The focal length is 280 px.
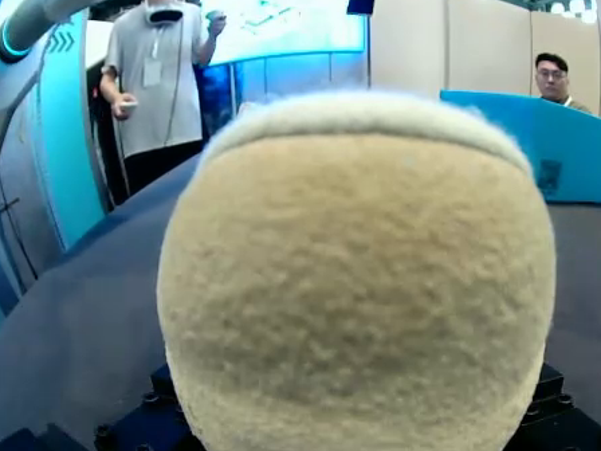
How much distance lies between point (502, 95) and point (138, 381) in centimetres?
50.5

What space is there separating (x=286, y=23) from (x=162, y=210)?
165.9 cm

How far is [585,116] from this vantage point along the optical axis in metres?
0.21

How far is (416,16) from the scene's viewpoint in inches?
59.95

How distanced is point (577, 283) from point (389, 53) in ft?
6.51

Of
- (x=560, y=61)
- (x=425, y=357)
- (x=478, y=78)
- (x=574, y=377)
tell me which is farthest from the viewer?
(x=478, y=78)

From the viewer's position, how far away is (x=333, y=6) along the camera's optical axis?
140.2cm

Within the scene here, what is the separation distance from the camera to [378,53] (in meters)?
1.63

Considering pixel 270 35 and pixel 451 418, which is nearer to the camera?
pixel 451 418

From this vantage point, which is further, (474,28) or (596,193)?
(474,28)

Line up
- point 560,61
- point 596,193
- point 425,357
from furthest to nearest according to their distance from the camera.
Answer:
point 560,61 → point 596,193 → point 425,357

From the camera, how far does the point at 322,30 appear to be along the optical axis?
1.49 m

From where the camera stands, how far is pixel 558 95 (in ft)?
2.85

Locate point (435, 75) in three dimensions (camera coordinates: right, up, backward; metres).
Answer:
(0.946, 1.158, -1.738)

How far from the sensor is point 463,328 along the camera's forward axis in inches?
1.39

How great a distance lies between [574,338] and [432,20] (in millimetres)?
2300

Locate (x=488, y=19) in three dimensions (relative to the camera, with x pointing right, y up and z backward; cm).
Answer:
(137.6, 174.0, -144.5)

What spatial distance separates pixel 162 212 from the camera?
1.220 feet

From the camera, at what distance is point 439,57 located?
5.494ft

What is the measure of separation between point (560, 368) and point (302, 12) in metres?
1.97

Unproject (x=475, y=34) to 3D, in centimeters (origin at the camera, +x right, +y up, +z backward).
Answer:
(126.0, 157.2, -153.4)

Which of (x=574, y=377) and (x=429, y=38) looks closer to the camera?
(x=574, y=377)

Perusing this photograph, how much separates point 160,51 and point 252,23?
33.75 inches
